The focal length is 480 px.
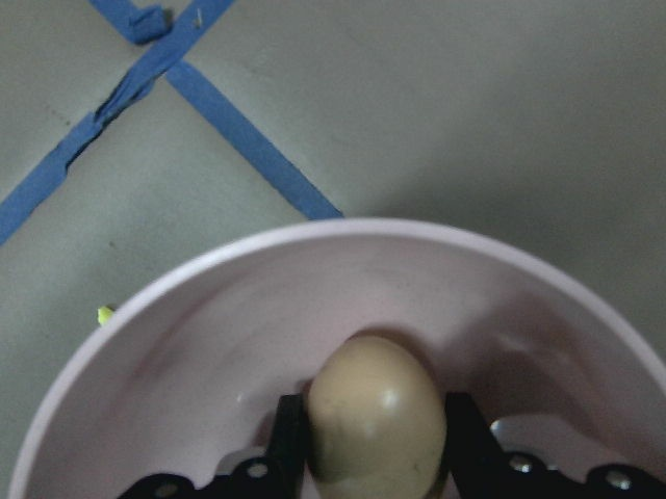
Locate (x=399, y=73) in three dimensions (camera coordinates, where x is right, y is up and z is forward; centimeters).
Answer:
(2.0, 5.8, 16.0)

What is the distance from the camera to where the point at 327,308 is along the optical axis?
15.2cm

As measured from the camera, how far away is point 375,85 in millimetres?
160

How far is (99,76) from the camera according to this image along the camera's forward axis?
6.27 inches

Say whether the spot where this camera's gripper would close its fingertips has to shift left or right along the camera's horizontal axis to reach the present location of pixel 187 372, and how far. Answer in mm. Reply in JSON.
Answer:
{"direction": "left", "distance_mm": 57}

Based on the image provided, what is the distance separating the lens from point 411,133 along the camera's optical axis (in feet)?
0.53

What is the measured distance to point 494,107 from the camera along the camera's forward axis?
0.527 ft

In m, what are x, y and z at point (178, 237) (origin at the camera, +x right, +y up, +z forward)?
(-0.054, 0.004, 0.163)

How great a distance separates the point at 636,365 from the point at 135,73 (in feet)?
0.55

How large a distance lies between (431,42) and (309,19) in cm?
4.1

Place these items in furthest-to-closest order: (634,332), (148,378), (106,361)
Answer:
1. (634,332)
2. (148,378)
3. (106,361)

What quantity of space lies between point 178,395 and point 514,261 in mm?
104

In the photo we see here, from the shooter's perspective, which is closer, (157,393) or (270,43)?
(157,393)

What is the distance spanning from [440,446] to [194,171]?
0.12 m

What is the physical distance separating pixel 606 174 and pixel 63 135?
0.18 meters

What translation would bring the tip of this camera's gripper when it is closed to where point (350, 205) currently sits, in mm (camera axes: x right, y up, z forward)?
(-8, 73, 2)

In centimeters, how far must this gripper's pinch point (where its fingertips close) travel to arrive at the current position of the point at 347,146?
9.3

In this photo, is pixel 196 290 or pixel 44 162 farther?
pixel 44 162

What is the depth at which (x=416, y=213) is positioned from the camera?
16.4cm

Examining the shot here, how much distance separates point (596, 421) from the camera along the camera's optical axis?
128mm

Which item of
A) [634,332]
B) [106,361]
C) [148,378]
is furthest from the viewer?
[634,332]

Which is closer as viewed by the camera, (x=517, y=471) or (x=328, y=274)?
(x=517, y=471)

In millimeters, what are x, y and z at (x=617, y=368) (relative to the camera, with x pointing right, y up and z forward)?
(68, -29, 116)

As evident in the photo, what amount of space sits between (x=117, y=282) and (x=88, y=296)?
1.1 cm

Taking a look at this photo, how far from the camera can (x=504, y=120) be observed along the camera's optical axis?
0.528ft

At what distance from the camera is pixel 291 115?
16.0cm
